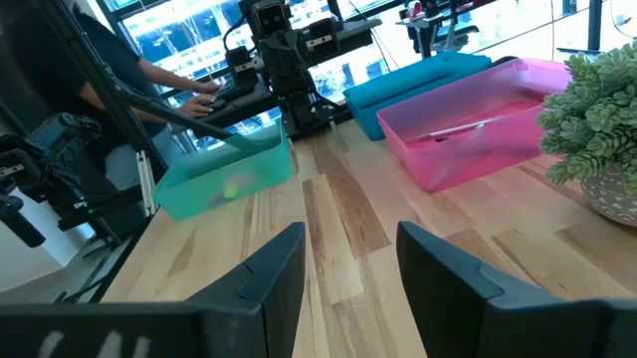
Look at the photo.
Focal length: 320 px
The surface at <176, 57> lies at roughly 280.5 centimeters from the camera.
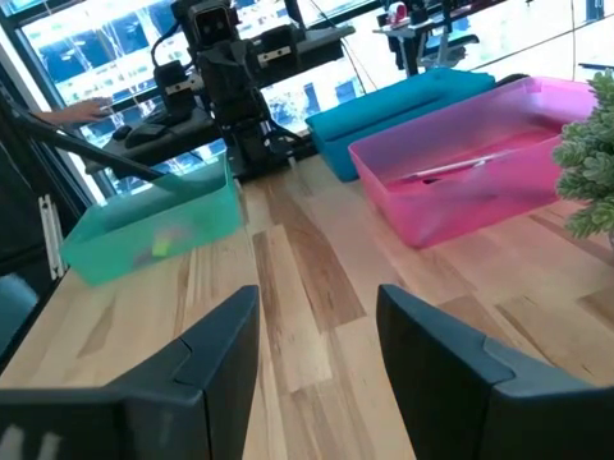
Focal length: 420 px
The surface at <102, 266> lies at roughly 56.1 centimeters from the camera.
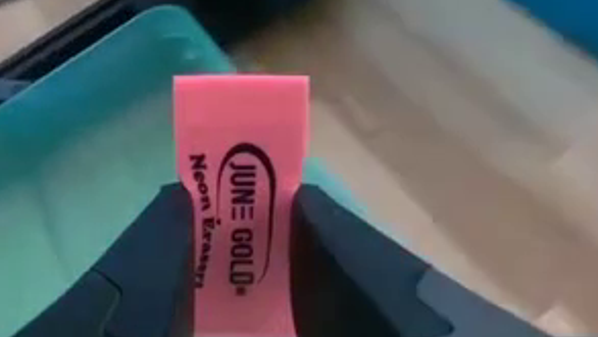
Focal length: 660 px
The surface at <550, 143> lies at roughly 32.8 centimeters from the camera.
